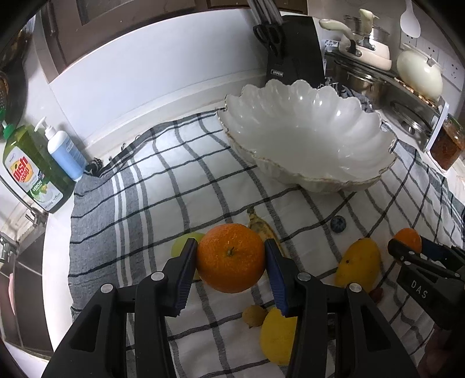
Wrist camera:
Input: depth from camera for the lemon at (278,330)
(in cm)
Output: 10.7 cm
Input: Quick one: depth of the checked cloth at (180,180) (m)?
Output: 0.269 m
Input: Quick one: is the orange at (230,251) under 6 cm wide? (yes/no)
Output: yes
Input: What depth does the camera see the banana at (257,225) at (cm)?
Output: 18.6 cm
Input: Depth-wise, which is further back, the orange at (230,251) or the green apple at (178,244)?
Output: the green apple
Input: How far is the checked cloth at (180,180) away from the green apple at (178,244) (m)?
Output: 0.130 m
